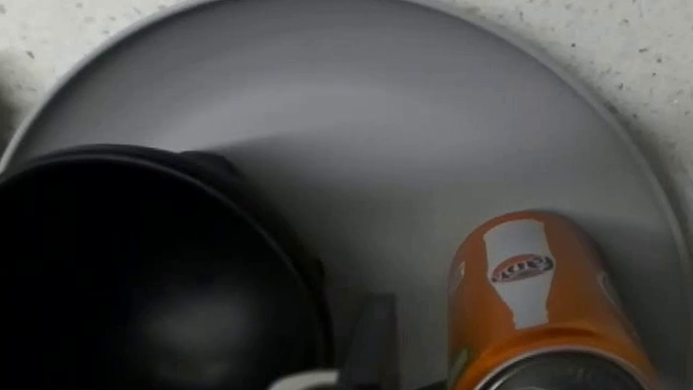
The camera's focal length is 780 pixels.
Give me the range from the camera to point (x=412, y=183). Answer in cm. Answer: 28.2 centimeters
Depth reading at point (x=412, y=109) (cm)? Answer: 27.4 centimeters
What distance separates point (x=283, y=68) from the can near (x=523, y=285) (cm)? Answer: 11.5 centimeters
Of the two, point (x=113, y=96) and the can near (x=523, y=285), which is closest to the camera? Answer: the can near (x=523, y=285)
Point (x=40, y=71) is less than 70 centimeters from camera, true? Return a boolean. Answer: true
Estimate the camera's range to point (x=538, y=286). Answer in cm. Answer: 21.3 centimeters
Let me know the depth of point (x=591, y=102). Answer in cm. Answer: 25.0 centimeters
